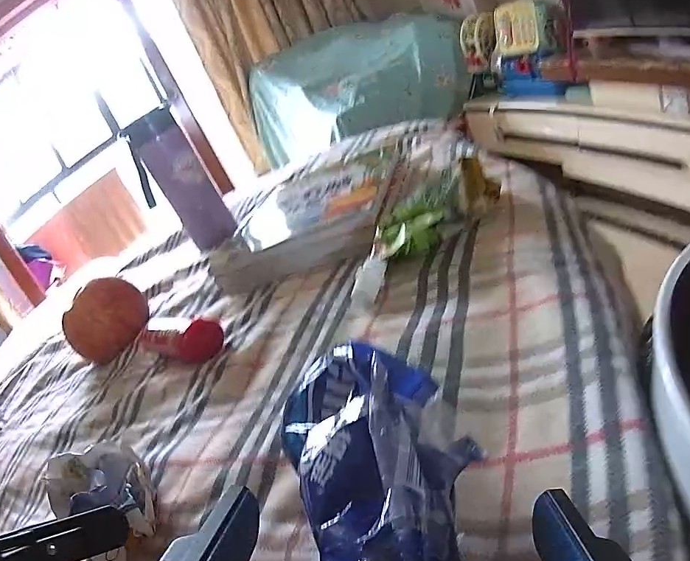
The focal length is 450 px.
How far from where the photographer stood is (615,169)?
1.09 m

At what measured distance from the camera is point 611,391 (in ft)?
0.44

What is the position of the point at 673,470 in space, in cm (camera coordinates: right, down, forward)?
(9.5, 5.1, 9.7)

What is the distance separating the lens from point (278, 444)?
0.647ft

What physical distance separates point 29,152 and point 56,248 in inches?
36.38

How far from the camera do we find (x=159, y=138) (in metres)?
0.51

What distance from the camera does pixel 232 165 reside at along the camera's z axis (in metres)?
2.56

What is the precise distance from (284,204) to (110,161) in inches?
148.42

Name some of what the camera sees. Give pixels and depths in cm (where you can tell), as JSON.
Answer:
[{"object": "TV cabinet", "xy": [677, 133], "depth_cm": 83.2}, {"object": "blue plastic wrapper", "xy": [382, 516]}]

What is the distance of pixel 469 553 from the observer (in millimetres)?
119

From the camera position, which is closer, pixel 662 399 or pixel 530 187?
pixel 662 399

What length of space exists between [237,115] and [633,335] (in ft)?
8.06

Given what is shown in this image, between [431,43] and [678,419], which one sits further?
[431,43]

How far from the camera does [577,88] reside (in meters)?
1.17

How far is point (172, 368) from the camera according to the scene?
0.32 metres

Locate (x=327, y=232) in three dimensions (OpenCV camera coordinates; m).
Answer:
(-0.014, -0.037, 0.351)

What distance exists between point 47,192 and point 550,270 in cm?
420.6

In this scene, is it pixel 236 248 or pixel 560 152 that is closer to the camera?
pixel 236 248
